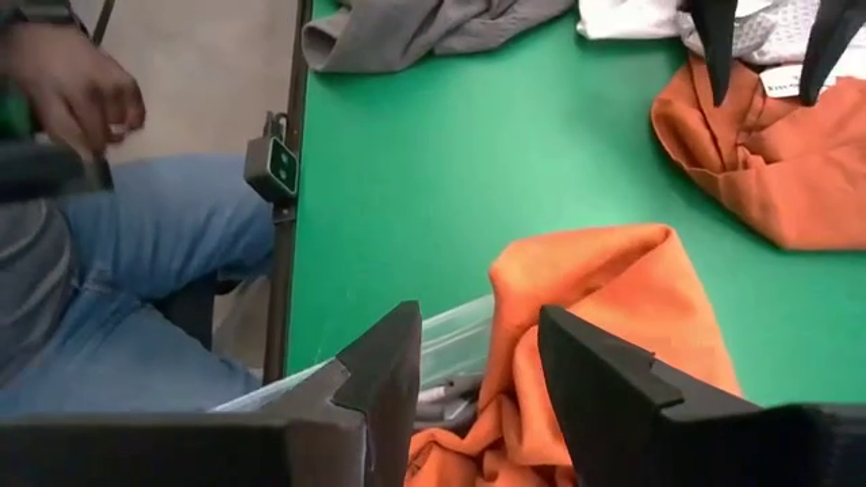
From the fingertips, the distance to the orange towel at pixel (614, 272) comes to 8.3 cm.
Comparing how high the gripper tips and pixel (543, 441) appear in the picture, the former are higher.
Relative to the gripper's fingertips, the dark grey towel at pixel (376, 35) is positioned 7.8 cm left, 10.1 cm up and 39.3 cm forward.
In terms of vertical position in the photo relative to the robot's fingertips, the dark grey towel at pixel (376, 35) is further up.
